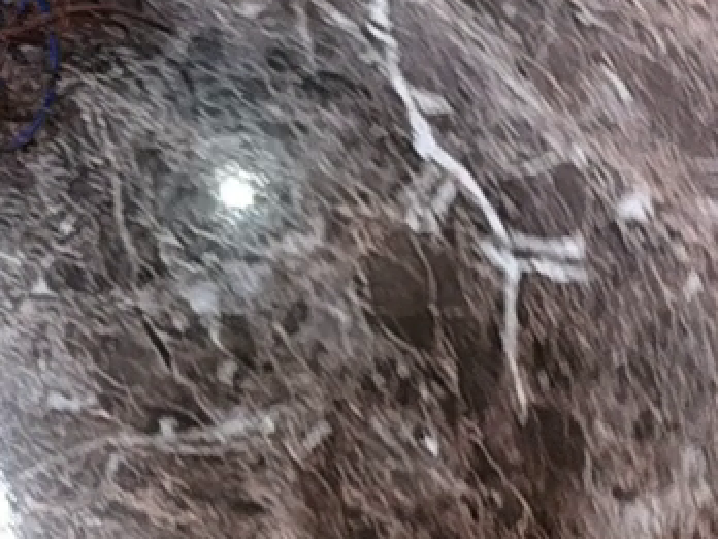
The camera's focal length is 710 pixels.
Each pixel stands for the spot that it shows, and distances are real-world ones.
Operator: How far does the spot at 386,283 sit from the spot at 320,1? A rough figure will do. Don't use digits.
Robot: Four inches
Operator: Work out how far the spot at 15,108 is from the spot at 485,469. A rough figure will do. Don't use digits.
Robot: Eight inches
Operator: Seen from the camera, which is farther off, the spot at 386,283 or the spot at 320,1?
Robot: The spot at 320,1
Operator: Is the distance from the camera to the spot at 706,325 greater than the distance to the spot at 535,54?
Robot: No
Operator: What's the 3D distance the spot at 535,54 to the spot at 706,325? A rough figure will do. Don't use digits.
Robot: Four inches
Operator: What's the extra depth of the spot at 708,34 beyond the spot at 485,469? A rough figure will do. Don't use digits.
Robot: Two inches
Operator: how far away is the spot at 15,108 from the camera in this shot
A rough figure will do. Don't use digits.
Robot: Nine inches
